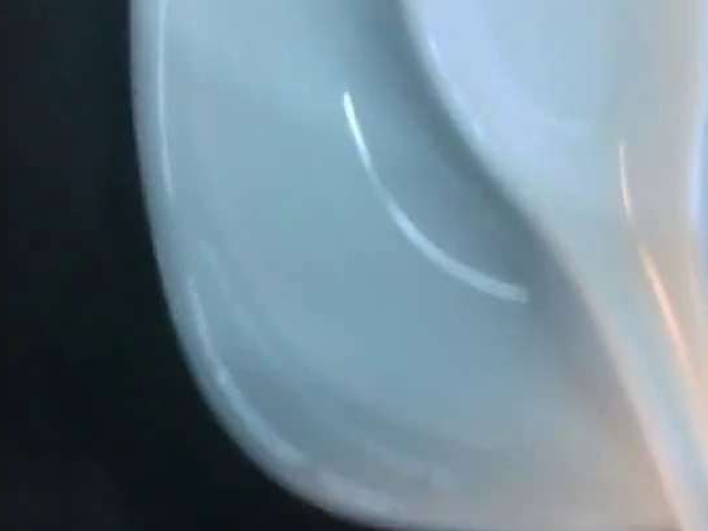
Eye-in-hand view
**the depth at the white spoon located at <554, 42>?
a: 186 millimeters
b: 354 millimeters
c: 98 millimeters
d: 51 millimeters**
a

**Let me know the depth of the surface at <570, 162>.
a: 119 millimeters
b: 188 millimeters
c: 297 millimeters
d: 75 millimeters**
b

**How much is the distance from the black tray located at <3, 333> to the white spoon located at <554, 42>?
a: 198 millimeters
b: 99 millimeters**
b

